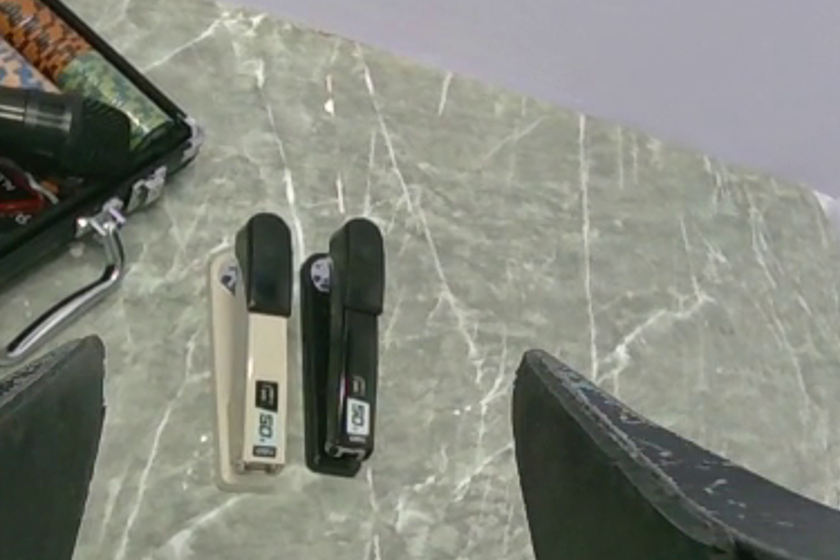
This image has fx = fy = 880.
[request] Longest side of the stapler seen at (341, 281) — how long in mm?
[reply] 145
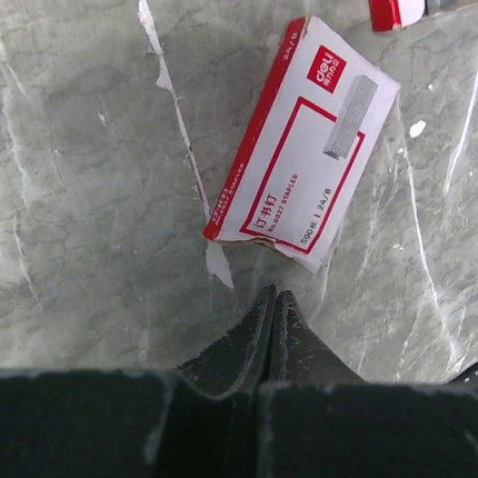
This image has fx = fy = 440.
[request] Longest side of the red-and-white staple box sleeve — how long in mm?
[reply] 62
